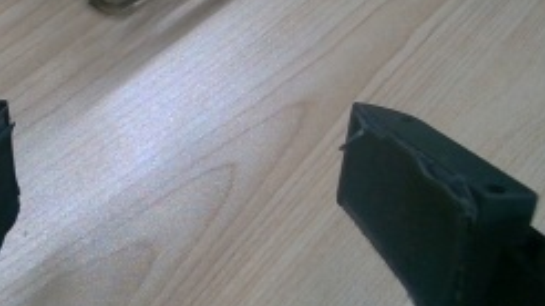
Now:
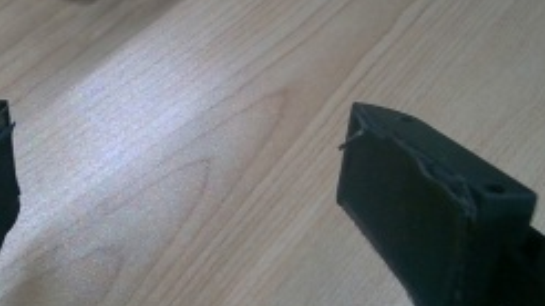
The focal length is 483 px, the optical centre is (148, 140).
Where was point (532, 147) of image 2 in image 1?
[539, 158]
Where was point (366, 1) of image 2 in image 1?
[381, 19]
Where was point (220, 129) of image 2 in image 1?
[244, 137]
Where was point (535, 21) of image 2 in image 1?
[542, 39]
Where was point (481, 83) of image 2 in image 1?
[490, 97]
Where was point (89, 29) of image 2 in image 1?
[123, 43]
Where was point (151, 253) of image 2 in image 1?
[181, 249]
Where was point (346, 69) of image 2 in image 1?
[362, 83]
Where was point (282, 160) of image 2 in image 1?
[301, 166]
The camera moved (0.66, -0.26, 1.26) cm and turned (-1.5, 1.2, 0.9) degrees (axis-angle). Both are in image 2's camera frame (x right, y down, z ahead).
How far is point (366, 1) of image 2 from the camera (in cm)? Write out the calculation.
In image 1: (381, 19)
Lens distortion: small
With the camera's turn undone = (381, 19) rotated by (1.5, -1.2, -0.9) degrees = (368, 3)
Shift in x = 368 − 366 = 2 px, too small to triangulate
Depth ≈ 19.0 cm
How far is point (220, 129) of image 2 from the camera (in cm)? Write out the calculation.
In image 1: (244, 137)
Lens distortion: small
With the camera's turn undone = (244, 137) rotated by (1.5, -1.2, -0.9) degrees = (233, 123)
Shift in x = 233 − 220 = 13 px
Pixels from centre = 233 − 148 = 85 px
Depth = (focal length × move right − pixels from centre × move ahead) ÷ shift = (483 × 0.66 − 85 × 1.26) ÷ 13 = (318.78 − 107.1) ÷ 13 = 211.68 ÷ 13 = 16.3 cm
